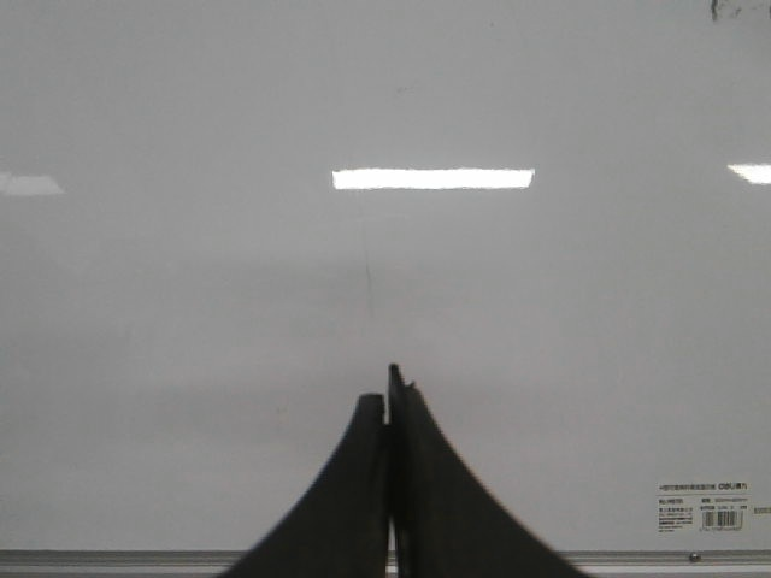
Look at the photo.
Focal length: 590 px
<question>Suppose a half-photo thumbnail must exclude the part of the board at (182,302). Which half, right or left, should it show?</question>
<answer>right</answer>
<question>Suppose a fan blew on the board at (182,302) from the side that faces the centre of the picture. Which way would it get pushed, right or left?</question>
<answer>left</answer>
